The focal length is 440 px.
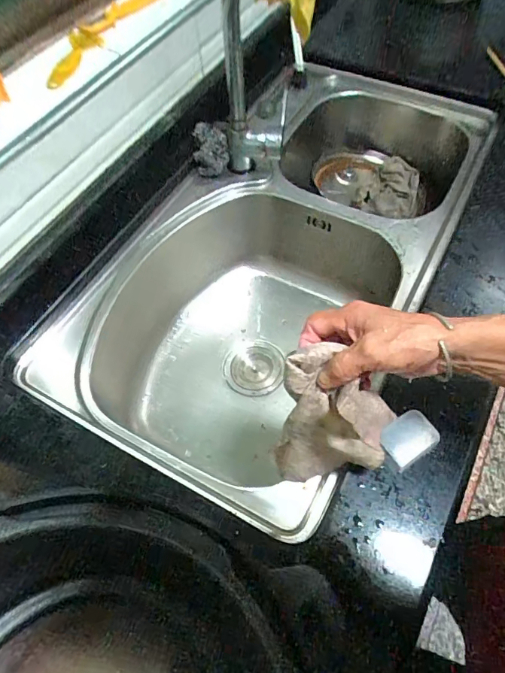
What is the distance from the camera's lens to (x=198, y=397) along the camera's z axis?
0.754 metres

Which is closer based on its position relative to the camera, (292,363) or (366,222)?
(292,363)

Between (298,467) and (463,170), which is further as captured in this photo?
(463,170)

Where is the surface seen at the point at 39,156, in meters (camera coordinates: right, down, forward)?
(-0.272, -0.229, 0.571)

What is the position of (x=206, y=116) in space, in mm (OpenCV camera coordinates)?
(-71, -343, 694)

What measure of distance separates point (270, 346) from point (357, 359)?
43.5 centimetres

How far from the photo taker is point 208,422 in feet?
2.388

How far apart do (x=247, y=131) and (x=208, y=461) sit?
1.726 feet

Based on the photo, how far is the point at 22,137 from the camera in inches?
21.60

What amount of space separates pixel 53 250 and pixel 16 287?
0.084 m

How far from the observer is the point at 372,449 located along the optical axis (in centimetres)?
42.3

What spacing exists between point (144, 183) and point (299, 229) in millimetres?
265

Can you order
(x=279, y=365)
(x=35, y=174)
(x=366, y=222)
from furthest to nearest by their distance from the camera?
(x=279, y=365)
(x=366, y=222)
(x=35, y=174)

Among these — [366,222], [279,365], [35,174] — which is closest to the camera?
[35,174]

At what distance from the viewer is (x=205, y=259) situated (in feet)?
2.785

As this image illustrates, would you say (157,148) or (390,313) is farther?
(157,148)

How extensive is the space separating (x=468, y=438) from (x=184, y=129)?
0.610 m

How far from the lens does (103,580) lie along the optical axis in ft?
1.254

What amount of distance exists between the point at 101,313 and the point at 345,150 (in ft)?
1.996

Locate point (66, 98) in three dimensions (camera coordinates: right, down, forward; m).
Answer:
(-0.232, -0.297, 0.560)

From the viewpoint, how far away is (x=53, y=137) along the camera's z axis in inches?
22.38

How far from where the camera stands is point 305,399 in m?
0.411

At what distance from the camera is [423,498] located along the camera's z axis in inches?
17.43
